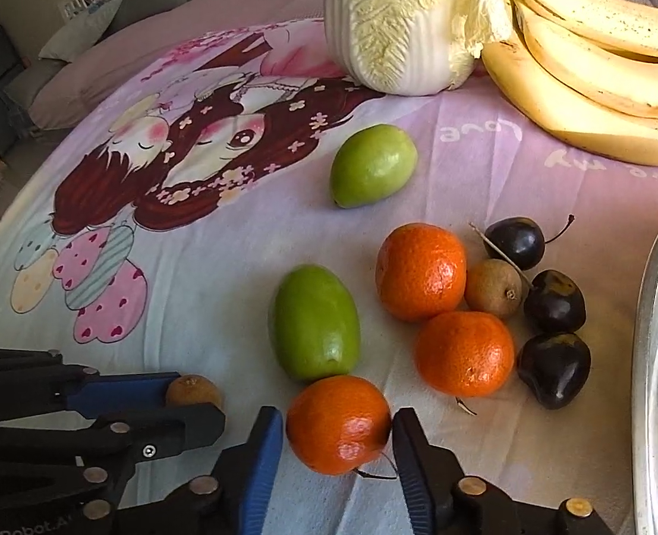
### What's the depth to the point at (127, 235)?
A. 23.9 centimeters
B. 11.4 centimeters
A. 23.9 centimeters

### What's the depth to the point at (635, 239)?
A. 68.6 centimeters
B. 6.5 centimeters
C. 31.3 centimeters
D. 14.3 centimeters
D. 14.3 centimeters

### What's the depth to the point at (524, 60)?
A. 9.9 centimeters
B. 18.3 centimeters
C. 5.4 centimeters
B. 18.3 centimeters

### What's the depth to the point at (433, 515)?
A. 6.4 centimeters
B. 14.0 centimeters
A. 6.4 centimeters

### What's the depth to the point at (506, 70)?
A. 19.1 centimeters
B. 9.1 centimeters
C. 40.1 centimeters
A. 19.1 centimeters

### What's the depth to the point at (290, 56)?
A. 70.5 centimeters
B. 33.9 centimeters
B. 33.9 centimeters

